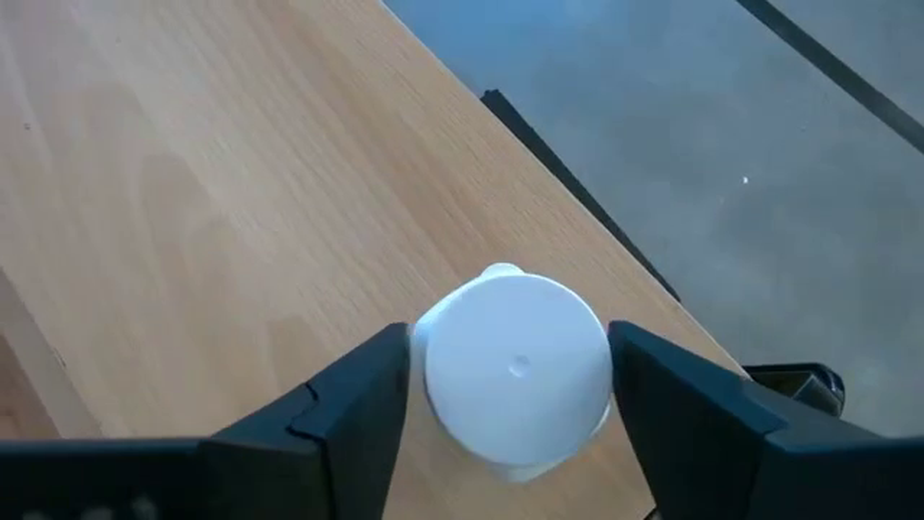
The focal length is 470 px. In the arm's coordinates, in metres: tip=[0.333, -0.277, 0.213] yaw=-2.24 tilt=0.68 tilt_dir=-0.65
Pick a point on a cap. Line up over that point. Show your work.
Cap: at (433, 369)
Spot straight below the gripper: (515, 340)
Error right in the picture ~ -0.018 m
Error up in the picture ~ -0.008 m
Picture right, in the arm's axes = (cos(yaw), sin(yaw)) = (cos(-2.24), sin(-2.24)) = (-0.620, -0.784)
Picture up, in the arm's axes = (-sin(yaw), cos(yaw)) = (0.784, -0.620)
Move = error right * picture right + error up * picture up = -0.018 * (-0.620, -0.784) + (-0.008) * (0.784, -0.620) = (0.005, 0.019) m
Goal = tip + move = (0.333, -0.277) + (0.005, 0.019) = (0.338, -0.258) m
Distance to move = sqrt(0.005**2 + 0.019**2) = 0.01965 m
Lined up already (within 0.02 m)? 0.01965 < 0.02, so yes
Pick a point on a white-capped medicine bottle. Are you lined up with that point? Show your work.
White-capped medicine bottle: at (513, 363)
Spot straight below the gripper: (515, 340)
Error right in the picture ~ -0.001 m
Error up in the picture ~ -0.006 m
Picture right, in the arm's axes = (cos(yaw), sin(yaw)) = (cos(-2.24), sin(-2.24)) = (-0.620, -0.784)
Picture up, in the arm's axes = (-sin(yaw), cos(yaw)) = (0.784, -0.620)
Move = error right * picture right + error up * picture up = -0.001 * (-0.620, -0.784) + (-0.006) * (0.784, -0.620) = (-0.004, 0.005) m
Goal = tip + move = (0.333, -0.277) + (-0.004, 0.005) = (0.329, -0.272) m
Distance to move = sqrt((-0.004)**2 + 0.005**2) = 0.006 m
Lined up (within 0.02 m)? 0.006 < 0.02, so yes
